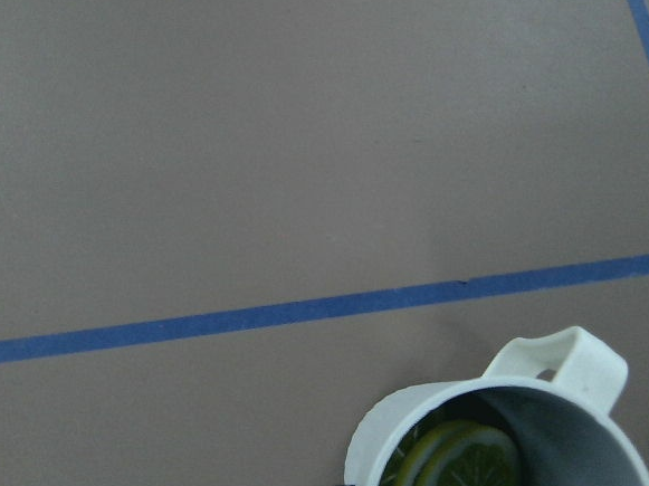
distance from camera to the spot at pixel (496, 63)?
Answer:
28.9 cm
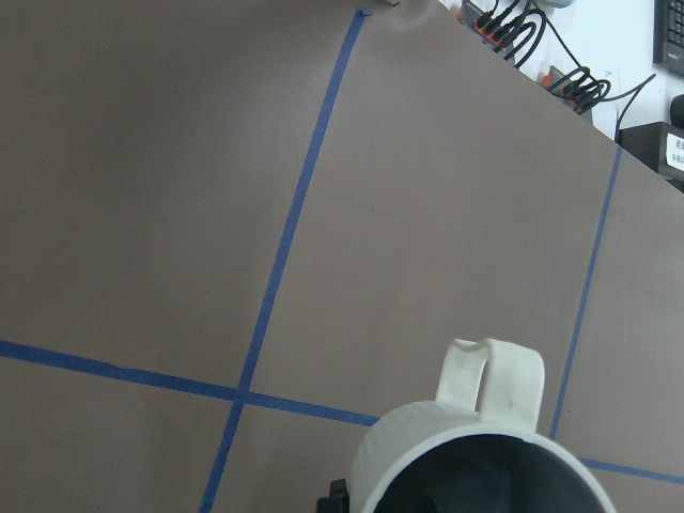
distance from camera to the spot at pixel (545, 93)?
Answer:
56.7 cm
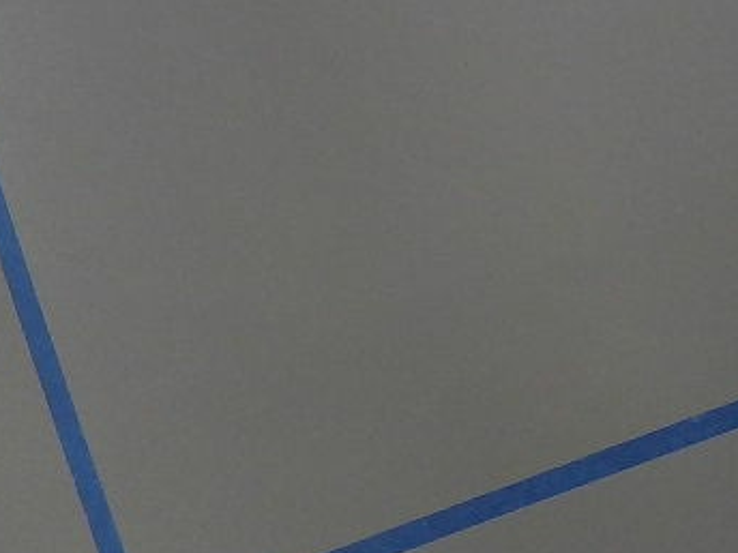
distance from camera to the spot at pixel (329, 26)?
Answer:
41.1 cm
